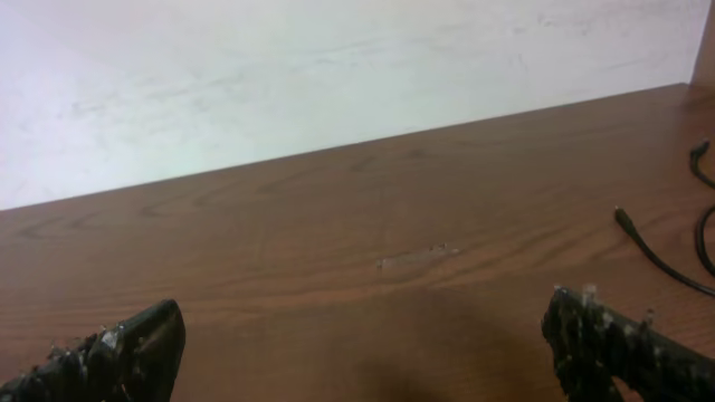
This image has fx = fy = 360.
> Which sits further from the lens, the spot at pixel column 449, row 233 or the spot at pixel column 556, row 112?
The spot at pixel column 556, row 112.
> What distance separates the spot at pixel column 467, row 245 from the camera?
354 millimetres.
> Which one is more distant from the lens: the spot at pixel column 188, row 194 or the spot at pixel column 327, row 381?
The spot at pixel column 188, row 194.
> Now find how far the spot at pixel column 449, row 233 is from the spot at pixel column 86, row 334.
368 millimetres.
